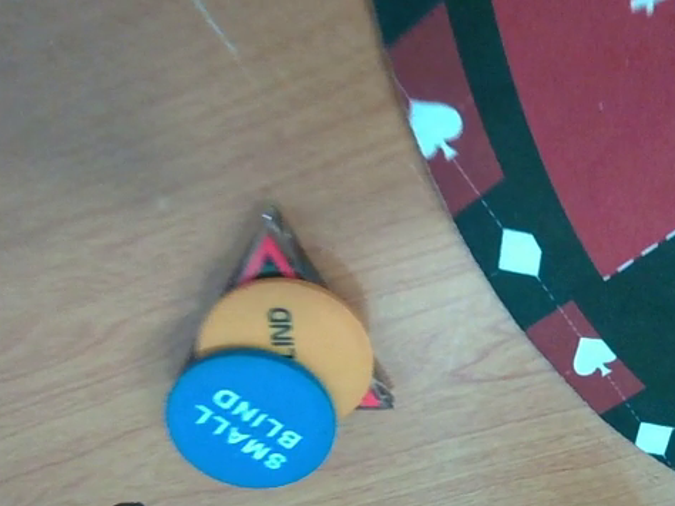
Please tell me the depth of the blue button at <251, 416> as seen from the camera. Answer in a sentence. The blue button at <251, 416> appears at a camera distance of 158 mm.
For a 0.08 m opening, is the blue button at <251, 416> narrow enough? yep
